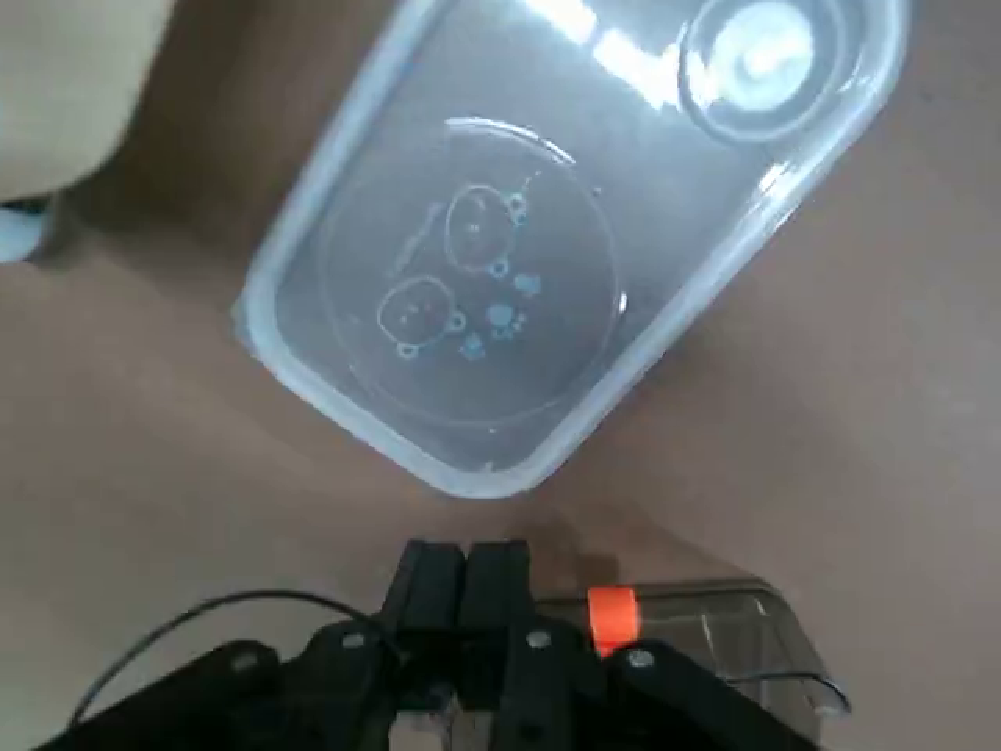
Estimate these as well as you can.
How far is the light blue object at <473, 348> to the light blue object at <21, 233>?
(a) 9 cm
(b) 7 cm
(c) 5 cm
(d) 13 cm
d
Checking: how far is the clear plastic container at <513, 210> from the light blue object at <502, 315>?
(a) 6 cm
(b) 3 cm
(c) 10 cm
b
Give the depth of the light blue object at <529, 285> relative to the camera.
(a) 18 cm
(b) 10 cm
a
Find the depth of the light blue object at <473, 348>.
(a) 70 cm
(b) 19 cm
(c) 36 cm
b
